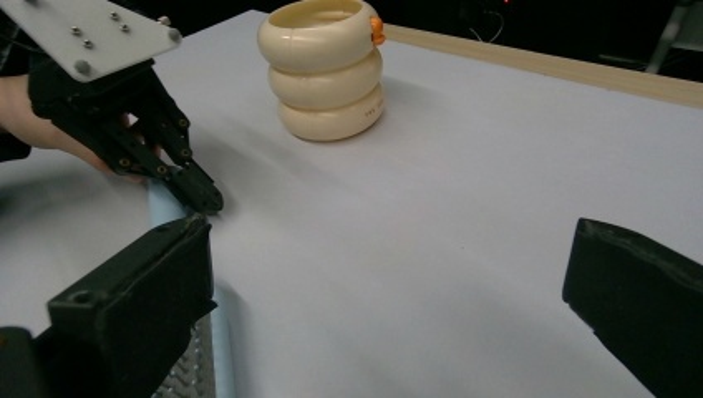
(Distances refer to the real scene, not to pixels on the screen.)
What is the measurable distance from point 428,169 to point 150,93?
0.21 m

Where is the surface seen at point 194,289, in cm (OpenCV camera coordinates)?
(-3.3, 1.9, 7.6)

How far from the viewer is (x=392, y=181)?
0.28 m

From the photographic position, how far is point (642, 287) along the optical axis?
70mm

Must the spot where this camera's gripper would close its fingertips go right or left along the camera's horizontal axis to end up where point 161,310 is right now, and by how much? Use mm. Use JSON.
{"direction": "left", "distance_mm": 44}

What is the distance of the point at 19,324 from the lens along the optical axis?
0.23 m

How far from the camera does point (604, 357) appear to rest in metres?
0.17

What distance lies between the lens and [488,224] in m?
0.24

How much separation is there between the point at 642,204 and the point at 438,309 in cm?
15.5

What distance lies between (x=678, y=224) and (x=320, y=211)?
0.23 m

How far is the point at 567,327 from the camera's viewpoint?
18.2cm

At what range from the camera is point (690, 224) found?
21.6 cm

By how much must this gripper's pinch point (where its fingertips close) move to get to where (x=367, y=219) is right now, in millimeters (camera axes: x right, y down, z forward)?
(3, 8, 143)

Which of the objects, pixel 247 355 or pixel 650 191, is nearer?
pixel 247 355

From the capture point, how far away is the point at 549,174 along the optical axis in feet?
0.86

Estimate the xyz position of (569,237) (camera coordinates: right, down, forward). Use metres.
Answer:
(0.135, 0.024, 0.221)

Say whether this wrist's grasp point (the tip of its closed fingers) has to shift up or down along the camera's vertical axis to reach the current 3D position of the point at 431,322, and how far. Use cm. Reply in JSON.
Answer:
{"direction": "down", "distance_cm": 6.0}

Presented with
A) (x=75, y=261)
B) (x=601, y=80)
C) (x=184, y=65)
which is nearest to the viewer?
(x=75, y=261)

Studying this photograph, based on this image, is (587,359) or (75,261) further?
(75,261)

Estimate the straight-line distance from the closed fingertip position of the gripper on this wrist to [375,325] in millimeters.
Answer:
106

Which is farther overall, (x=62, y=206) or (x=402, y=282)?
(x=62, y=206)

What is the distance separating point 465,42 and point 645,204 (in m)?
0.35

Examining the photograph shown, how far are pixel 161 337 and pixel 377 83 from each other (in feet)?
0.93

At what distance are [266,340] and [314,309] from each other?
3.1 centimetres

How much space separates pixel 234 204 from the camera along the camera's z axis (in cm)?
28.6

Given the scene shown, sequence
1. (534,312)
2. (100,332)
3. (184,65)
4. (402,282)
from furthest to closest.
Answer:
(184,65)
(402,282)
(534,312)
(100,332)

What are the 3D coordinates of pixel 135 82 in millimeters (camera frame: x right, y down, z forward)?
(-146, -79, 242)
